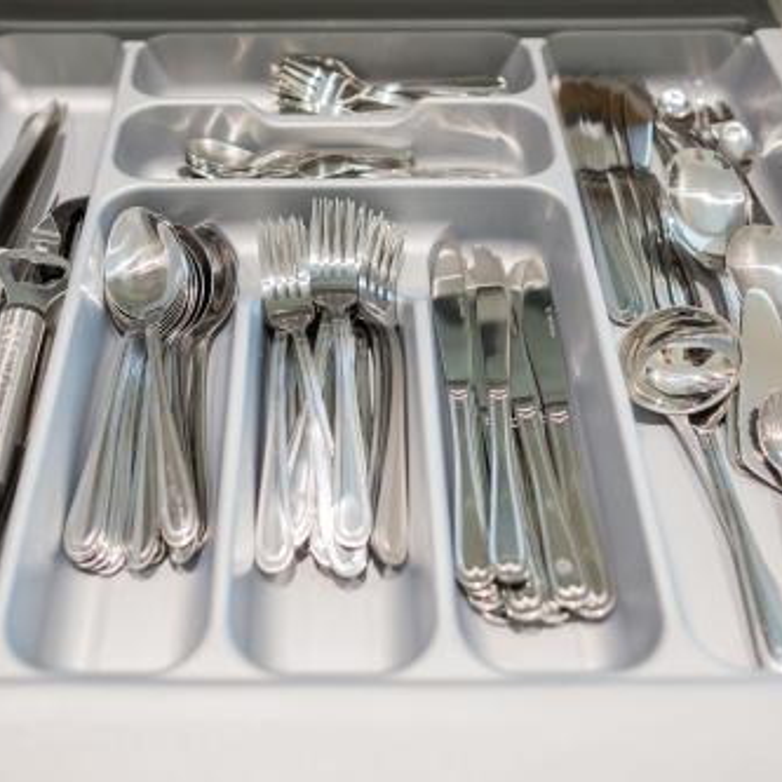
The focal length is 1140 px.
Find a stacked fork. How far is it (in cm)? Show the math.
Pixel: (358, 407)
Edges: (334, 200), (339, 576)
Apparent size = sqrt((339 - 334)^2 + (576 - 200)^2) = 376 px
Actual size ≈ 17.7 cm
Depth = focal length * actual size / apparent size = 1140 * 17.7 / 376 = 53.7 cm
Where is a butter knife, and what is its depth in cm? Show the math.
Pixel: (564, 435)
Edges: (531, 261), (597, 618)
Apparent size = sqrt((597 - 531)^2 + (618 - 261)^2) = 363 px
Actual size ≈ 17.2 cm
Depth = focal length * actual size / apparent size = 1140 * 17.2 / 363 = 54.0 cm
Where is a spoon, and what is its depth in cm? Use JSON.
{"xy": [696, 407], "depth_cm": 52.8}
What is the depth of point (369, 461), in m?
0.518
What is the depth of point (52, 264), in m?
0.566
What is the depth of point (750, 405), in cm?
52.3
